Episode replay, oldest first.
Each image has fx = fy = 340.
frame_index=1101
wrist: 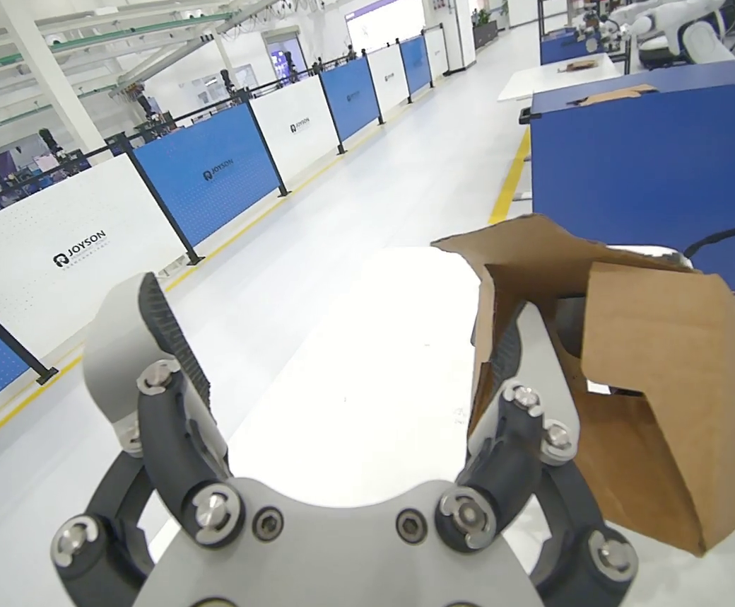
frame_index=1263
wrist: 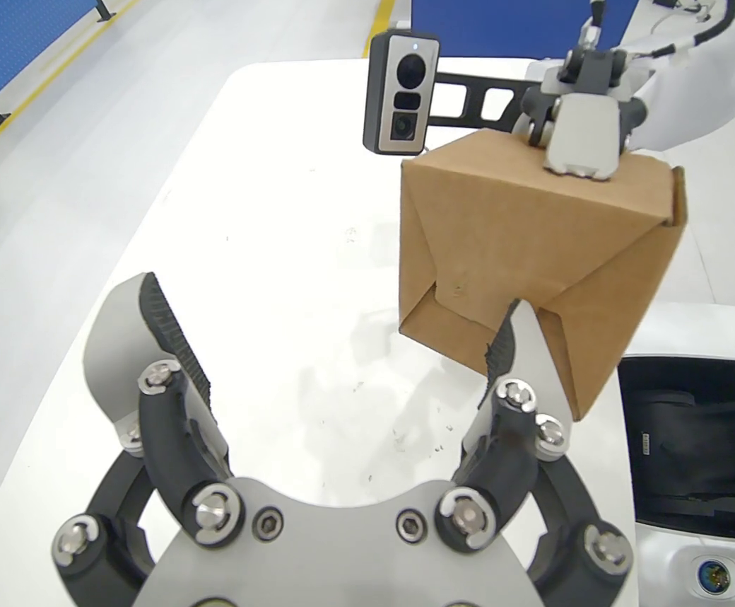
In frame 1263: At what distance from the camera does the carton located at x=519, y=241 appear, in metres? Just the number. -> 0.13
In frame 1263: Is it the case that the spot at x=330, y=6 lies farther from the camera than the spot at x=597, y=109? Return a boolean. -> true
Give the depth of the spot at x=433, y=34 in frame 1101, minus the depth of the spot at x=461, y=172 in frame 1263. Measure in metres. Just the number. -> 5.55
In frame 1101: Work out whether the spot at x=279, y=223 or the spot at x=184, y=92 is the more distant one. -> spot at x=184, y=92
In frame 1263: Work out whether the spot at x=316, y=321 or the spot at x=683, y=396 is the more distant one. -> spot at x=683, y=396
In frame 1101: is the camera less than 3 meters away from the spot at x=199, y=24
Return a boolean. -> false
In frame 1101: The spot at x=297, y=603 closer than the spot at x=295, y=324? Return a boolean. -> true
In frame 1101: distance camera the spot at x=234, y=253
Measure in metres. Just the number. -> 2.86
